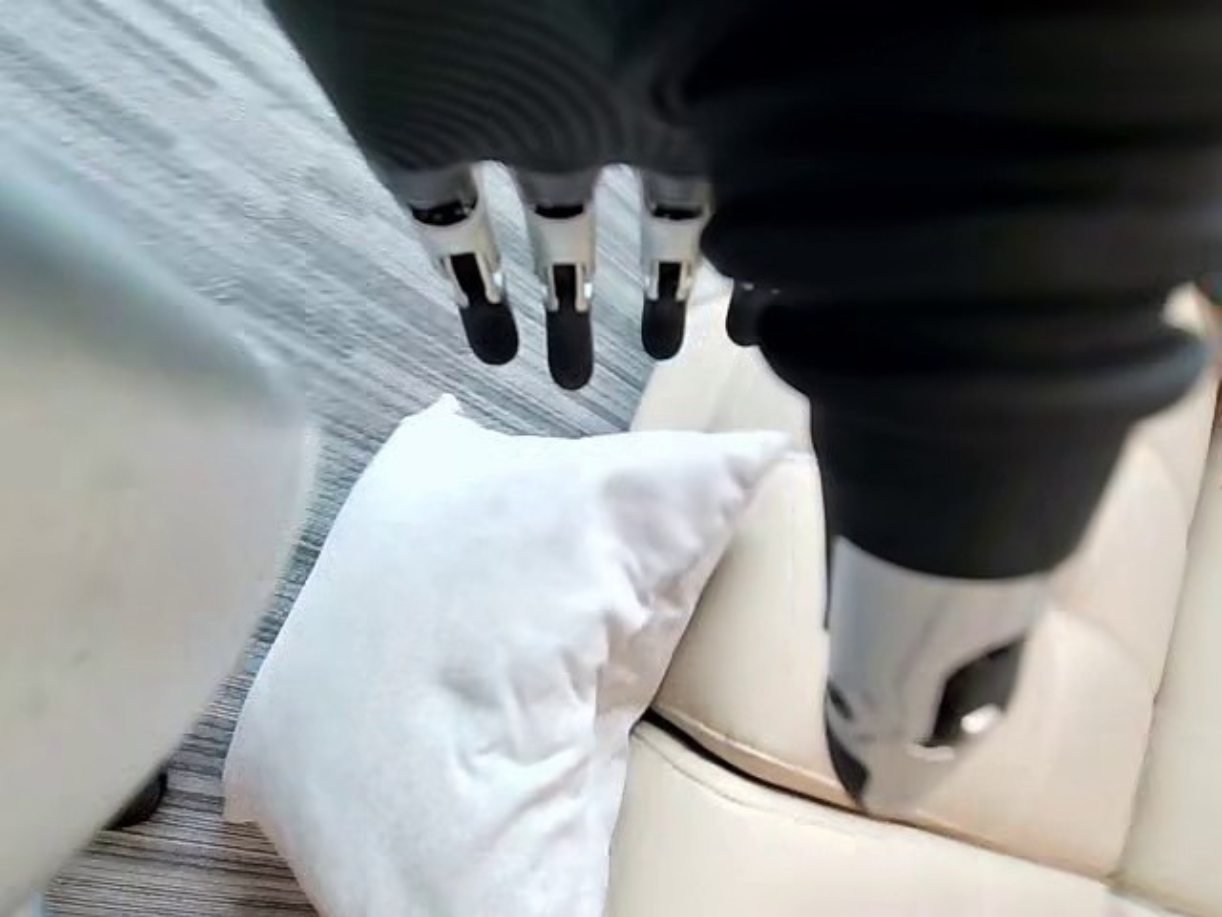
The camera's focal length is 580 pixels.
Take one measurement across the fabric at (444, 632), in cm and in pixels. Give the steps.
Physical span ≈ 27.1 cm
Edges: (309, 579), (641, 710)
Apparent span = √((641 - 309)² + (710 - 579)²) = 357 px
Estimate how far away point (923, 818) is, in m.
0.358
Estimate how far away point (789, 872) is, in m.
0.322
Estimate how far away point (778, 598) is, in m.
0.368
